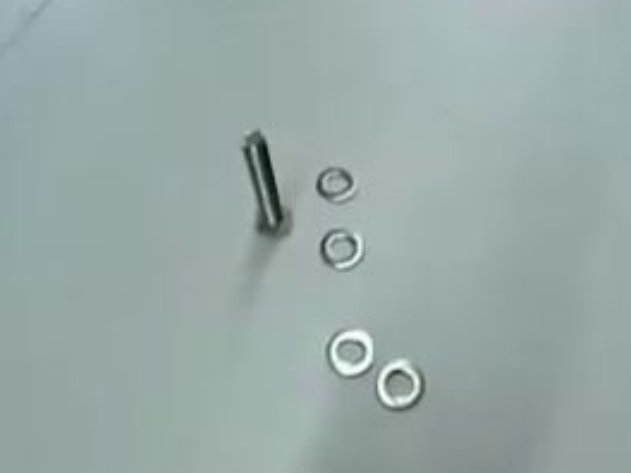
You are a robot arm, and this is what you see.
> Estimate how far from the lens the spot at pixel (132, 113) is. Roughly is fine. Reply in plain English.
The photo places the spot at pixel (132, 113) at a depth of 11 inches.
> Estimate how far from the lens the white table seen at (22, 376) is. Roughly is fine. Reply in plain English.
Along the camera's viewing axis, the white table seen at (22, 376) is 8 inches out.
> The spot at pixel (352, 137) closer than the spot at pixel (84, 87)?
yes
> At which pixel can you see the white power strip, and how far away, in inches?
I can't find the white power strip in this picture.
